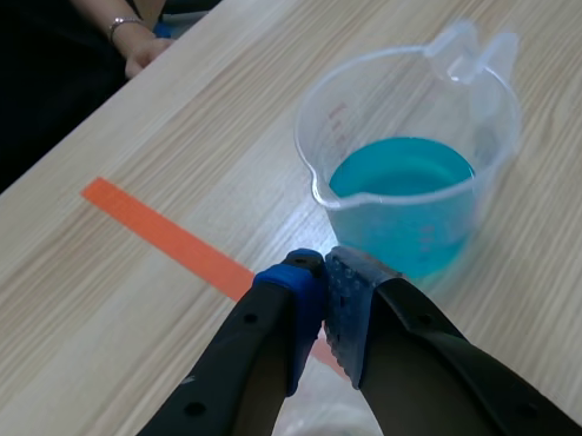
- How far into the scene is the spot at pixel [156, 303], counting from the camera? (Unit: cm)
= 27.4
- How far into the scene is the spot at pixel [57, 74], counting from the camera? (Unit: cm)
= 54.4
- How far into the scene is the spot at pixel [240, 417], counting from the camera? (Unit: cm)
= 6.6
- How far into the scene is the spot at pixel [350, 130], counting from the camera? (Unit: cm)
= 25.3
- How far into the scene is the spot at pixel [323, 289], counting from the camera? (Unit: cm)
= 11.9
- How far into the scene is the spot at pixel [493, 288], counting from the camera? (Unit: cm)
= 23.9
